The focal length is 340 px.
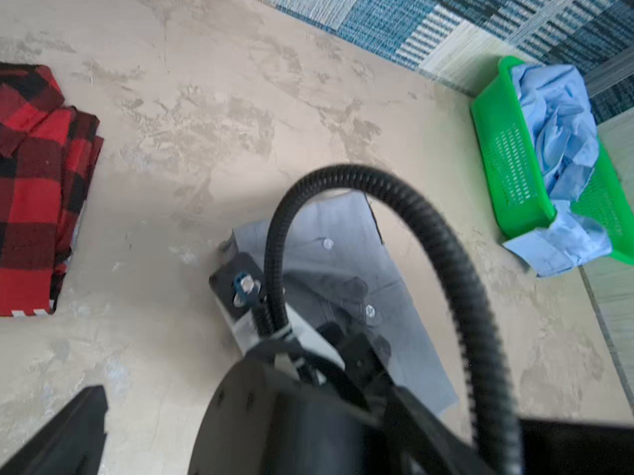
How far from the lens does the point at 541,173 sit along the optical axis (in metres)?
0.690

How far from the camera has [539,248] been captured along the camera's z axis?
2.077 ft

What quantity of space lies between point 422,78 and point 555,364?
1.744ft

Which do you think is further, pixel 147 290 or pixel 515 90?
pixel 515 90

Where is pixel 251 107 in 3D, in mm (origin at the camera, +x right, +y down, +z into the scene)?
(-96, -175, 463)

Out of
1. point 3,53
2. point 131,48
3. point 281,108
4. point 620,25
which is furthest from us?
point 620,25

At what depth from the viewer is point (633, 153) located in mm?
804

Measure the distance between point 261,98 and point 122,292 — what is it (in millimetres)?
322

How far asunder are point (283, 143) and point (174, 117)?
15.6cm

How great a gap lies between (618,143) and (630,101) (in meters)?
0.080

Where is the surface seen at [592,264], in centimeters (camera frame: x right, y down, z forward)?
(53.5, 4.6, 81.7)

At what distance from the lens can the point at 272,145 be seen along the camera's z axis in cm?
46.1

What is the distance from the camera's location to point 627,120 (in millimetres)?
817

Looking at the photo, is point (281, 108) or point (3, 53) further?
point (281, 108)

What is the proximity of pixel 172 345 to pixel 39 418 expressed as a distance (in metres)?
0.116

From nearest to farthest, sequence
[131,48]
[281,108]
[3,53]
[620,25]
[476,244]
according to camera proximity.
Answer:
[3,53] < [131,48] < [281,108] < [476,244] < [620,25]

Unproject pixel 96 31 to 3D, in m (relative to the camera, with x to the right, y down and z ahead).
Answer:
(-0.278, -0.246, 0.361)

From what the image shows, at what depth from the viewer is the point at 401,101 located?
26.49 inches

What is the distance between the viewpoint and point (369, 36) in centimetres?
68.6

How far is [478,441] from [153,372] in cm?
28.4

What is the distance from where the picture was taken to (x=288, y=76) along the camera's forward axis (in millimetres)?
527

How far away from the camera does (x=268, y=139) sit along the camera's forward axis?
0.460 metres

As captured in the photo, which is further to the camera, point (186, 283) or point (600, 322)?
point (600, 322)
